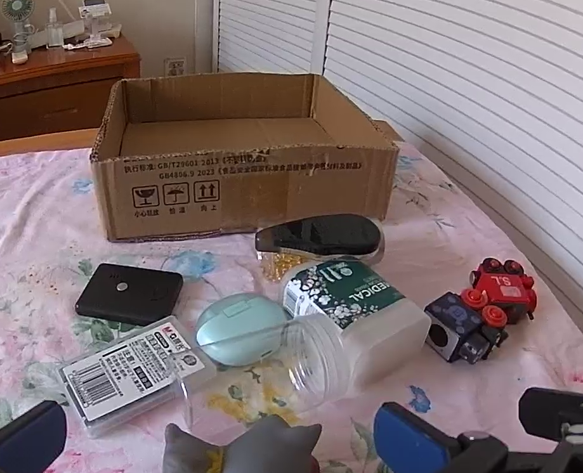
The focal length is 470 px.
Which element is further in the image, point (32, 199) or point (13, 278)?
point (32, 199)

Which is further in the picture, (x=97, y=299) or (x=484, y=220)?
(x=484, y=220)

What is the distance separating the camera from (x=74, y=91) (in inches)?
44.01

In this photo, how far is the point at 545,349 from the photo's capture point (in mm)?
316

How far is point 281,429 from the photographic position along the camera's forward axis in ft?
0.67

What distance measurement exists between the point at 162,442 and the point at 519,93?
1.857ft

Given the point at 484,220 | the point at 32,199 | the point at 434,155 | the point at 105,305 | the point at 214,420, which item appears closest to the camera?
the point at 214,420

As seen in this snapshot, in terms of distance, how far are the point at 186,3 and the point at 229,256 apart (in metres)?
1.43

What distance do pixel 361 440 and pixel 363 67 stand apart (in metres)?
0.72

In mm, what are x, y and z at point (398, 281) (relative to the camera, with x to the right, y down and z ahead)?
(86, 34, 371)

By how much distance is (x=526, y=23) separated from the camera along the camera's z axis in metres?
0.50

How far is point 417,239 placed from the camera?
1.380ft

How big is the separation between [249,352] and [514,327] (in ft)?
0.69

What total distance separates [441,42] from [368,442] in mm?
594

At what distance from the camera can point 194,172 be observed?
0.35 m

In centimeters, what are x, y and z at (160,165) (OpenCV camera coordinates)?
(-9.7, -5.5, 34.4)

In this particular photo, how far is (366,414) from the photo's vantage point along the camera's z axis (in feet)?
0.87

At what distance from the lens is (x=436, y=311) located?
307 mm

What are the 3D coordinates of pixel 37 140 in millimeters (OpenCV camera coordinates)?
(-318, -132, 534)

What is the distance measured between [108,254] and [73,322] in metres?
0.07

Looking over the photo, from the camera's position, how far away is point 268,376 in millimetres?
280

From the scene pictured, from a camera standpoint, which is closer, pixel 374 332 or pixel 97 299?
pixel 374 332

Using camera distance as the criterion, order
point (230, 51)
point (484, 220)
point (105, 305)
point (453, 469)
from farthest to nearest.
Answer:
point (230, 51)
point (484, 220)
point (105, 305)
point (453, 469)
